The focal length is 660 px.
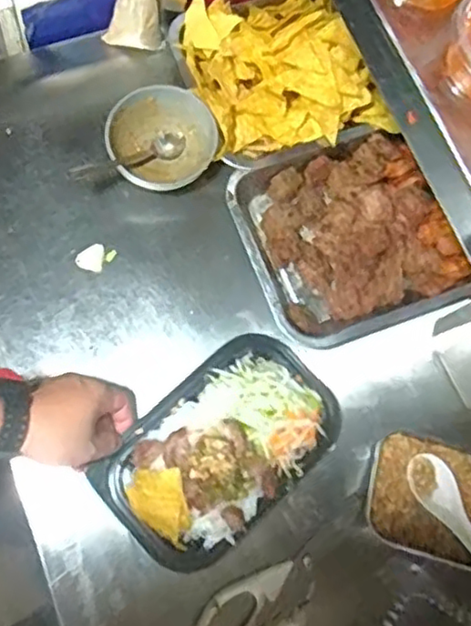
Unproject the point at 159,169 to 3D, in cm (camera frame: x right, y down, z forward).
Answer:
(-8.3, -15.8, 70.8)

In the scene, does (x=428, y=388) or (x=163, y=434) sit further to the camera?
(x=428, y=388)

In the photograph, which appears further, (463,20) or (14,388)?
(14,388)

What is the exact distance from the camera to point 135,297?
677 mm

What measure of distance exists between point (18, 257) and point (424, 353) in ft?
1.437

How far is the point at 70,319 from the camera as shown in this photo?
661mm

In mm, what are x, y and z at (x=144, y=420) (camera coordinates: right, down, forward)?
(-87, 101, 624)

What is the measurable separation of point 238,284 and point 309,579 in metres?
0.293

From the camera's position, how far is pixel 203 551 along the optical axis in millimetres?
609

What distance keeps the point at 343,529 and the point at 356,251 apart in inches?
10.74

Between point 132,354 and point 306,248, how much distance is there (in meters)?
0.212

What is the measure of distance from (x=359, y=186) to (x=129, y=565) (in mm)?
443

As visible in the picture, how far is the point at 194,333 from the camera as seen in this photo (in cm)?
68.5

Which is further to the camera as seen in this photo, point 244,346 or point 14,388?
point 244,346

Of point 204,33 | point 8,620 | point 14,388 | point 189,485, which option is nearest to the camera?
point 14,388

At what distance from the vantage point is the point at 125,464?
624 millimetres

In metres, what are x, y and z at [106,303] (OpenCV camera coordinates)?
(-0.134, -0.010, 0.670)

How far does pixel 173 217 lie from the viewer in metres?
0.728

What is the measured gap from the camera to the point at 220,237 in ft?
2.412

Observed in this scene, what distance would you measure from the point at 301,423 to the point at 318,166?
278 millimetres

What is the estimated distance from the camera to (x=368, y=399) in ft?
2.391

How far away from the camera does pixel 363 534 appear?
66.5cm

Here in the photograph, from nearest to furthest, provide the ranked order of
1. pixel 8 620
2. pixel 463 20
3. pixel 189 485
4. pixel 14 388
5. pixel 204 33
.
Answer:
1. pixel 463 20
2. pixel 14 388
3. pixel 189 485
4. pixel 204 33
5. pixel 8 620
